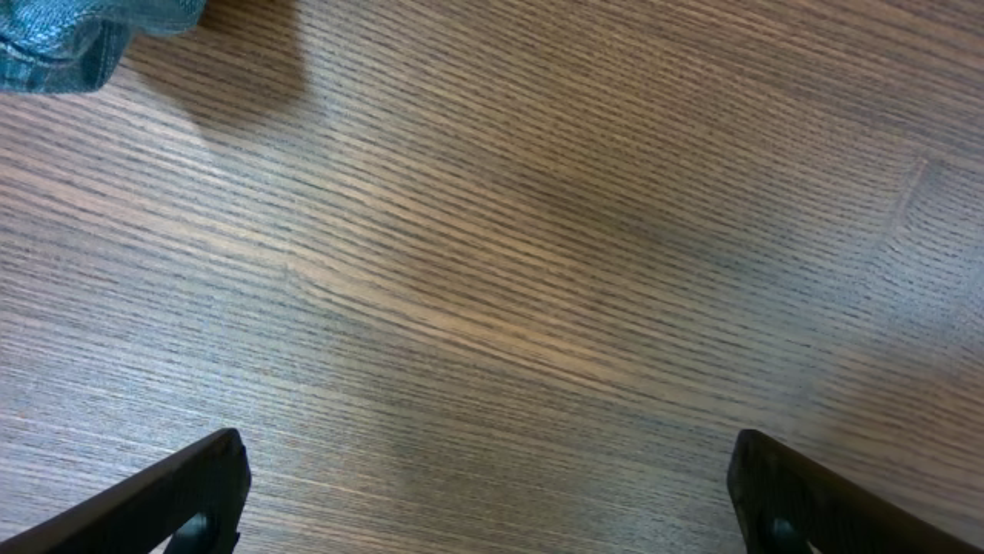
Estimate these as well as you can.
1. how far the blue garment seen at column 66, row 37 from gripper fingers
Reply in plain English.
3.9 in away.
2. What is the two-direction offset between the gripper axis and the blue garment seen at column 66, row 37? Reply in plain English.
Move 2.6 in left and 2.8 in up.
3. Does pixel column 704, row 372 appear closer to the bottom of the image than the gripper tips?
No.
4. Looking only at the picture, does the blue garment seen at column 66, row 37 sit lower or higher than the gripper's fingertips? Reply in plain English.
The blue garment seen at column 66, row 37 is higher in the picture.
